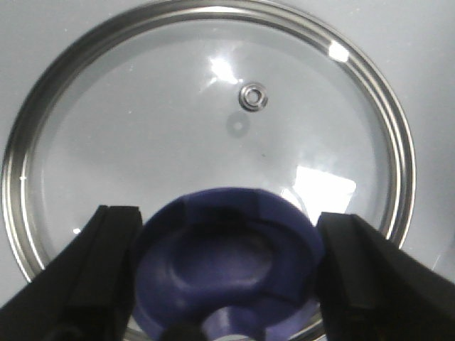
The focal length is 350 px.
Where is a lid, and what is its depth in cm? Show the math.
Location: (182, 97)
Opposite edges: (8, 148), (402, 111)
Size in the image = sqrt((402 - 8)^2 + (148 - 111)^2) = 396 px
Physical size ≈ 17.2 cm
Distance from the camera = focal length * physical size / size in the image = 350 * 17.2 / 396 = 15.2 cm
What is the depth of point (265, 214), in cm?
8.8
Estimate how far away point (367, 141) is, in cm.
16.3
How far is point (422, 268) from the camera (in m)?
0.078
